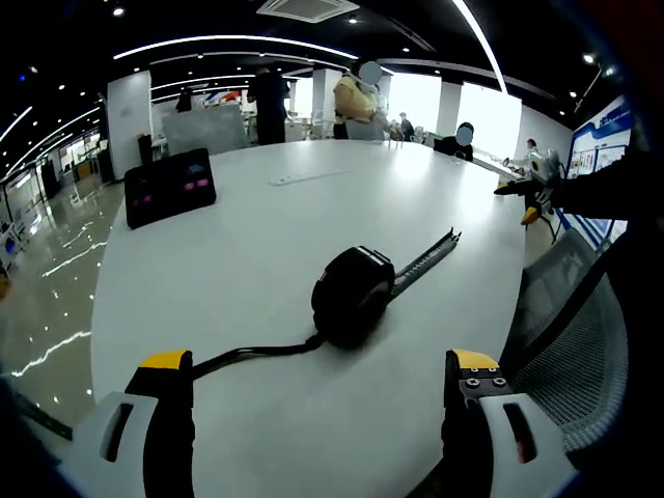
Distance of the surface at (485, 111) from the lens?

In this image, the depth of the surface at (485, 111) is roughly 3261 mm.

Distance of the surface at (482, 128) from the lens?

In this image, the depth of the surface at (482, 128) is roughly 3499 mm.

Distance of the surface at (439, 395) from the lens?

In this image, the depth of the surface at (439, 395) is roughly 162 mm.

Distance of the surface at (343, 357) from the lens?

In this image, the depth of the surface at (343, 357) is roughly 199 mm.

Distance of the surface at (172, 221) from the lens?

In this image, the depth of the surface at (172, 221) is roughly 383 mm.

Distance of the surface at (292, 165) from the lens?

In this image, the depth of the surface at (292, 165) is roughly 735 mm.

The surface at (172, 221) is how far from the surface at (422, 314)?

The straight-line distance between the surface at (422, 314) and the surface at (172, 221) is 491 mm.

